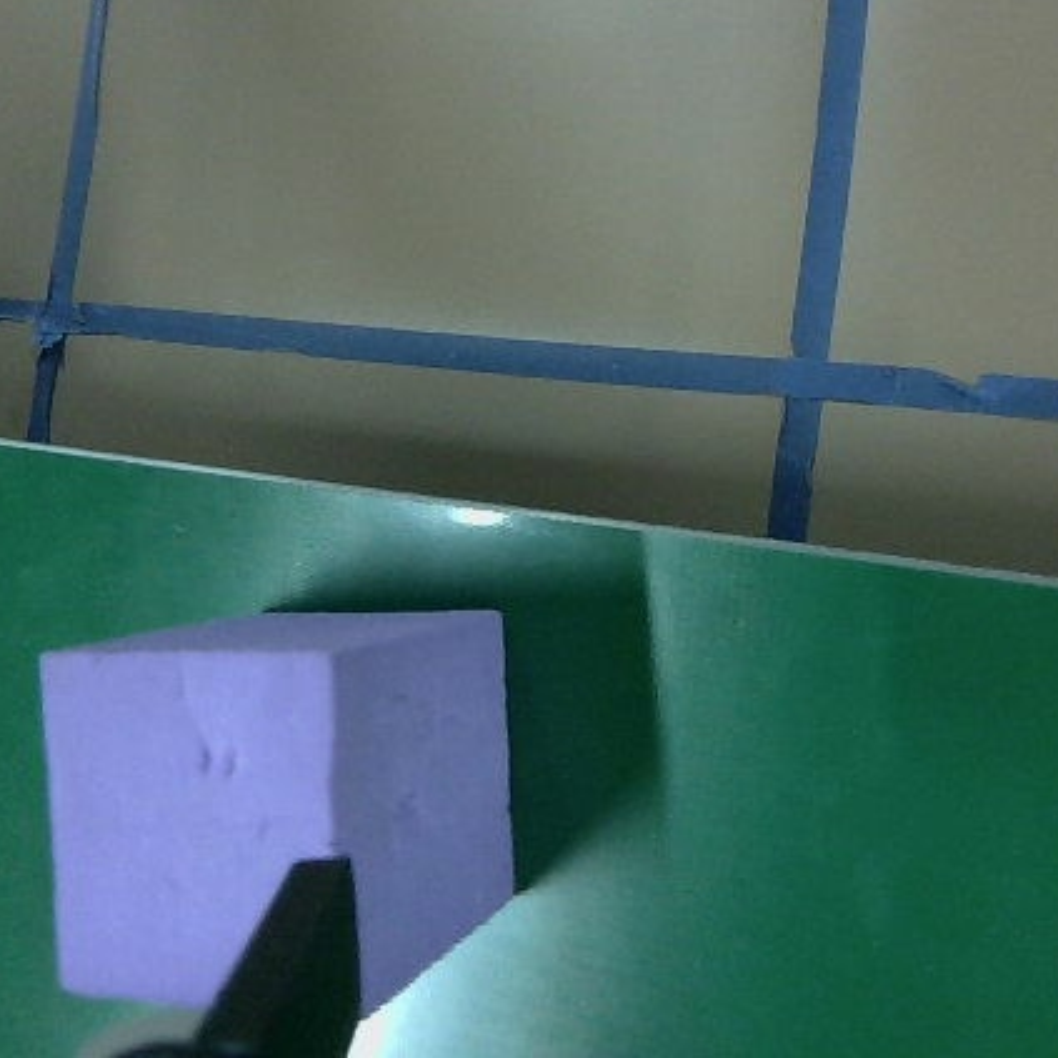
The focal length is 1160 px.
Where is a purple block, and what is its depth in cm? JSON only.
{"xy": [221, 751], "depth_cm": 19.3}
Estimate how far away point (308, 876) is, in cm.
13.7
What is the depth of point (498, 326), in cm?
30.9
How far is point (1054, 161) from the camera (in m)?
0.263
